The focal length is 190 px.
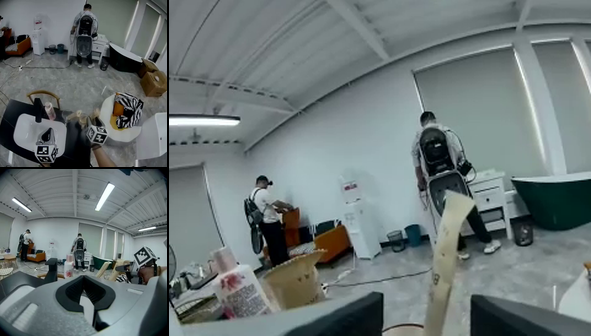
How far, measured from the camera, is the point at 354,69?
9.624ft

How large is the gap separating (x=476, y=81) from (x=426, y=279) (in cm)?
277.4

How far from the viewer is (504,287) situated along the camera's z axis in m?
1.016

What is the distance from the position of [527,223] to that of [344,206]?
8.828 feet

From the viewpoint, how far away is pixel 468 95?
252.7 centimetres

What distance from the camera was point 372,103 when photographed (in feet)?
10.056

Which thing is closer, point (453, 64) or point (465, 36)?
point (465, 36)

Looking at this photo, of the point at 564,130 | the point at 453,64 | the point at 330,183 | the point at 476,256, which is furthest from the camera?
the point at 330,183

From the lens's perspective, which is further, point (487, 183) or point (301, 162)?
point (301, 162)

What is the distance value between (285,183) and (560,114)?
5.077m

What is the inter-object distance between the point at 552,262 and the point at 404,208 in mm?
2123

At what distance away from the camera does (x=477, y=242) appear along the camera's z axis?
1.980 m

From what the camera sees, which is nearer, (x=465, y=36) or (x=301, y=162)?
(x=465, y=36)

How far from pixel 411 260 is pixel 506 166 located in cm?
192.0

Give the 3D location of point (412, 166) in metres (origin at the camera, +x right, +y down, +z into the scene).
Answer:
(0.477, -0.034, 2.794)

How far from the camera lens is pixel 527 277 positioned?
99.4 cm

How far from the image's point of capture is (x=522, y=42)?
6.816 feet

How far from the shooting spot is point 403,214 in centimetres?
283.4

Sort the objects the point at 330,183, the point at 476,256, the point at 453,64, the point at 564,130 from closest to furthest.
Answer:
1. the point at 476,256
2. the point at 564,130
3. the point at 453,64
4. the point at 330,183

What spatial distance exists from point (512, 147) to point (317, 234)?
370.4 cm

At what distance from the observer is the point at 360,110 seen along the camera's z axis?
315.0cm

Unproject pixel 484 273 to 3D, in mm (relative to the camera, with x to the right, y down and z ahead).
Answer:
(920, 940, 1312)

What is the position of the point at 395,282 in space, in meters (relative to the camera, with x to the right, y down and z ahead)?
(0.124, 1.179, 1.685)
